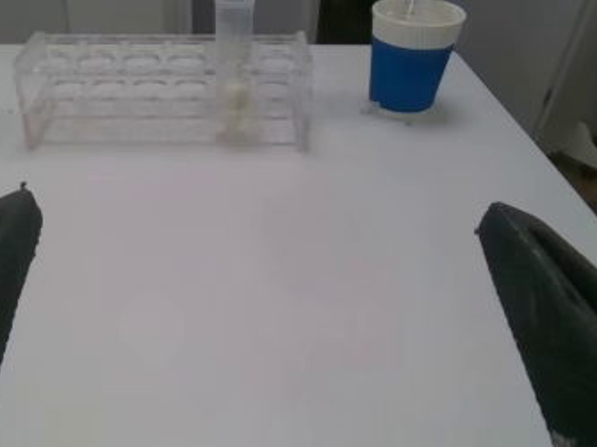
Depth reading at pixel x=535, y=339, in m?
0.103m
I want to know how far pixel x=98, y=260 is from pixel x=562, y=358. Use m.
0.314m
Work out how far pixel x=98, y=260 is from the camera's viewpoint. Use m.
0.359m
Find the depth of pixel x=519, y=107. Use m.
1.692m
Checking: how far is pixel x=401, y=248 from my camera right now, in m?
0.397m
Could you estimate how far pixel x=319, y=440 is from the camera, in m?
0.277m
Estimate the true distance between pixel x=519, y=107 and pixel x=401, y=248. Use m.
1.435m
